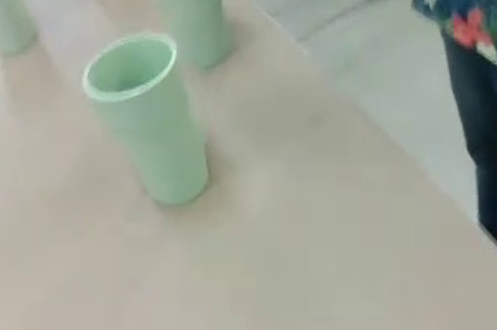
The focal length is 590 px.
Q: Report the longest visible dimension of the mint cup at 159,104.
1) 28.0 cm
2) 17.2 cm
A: 2) 17.2 cm
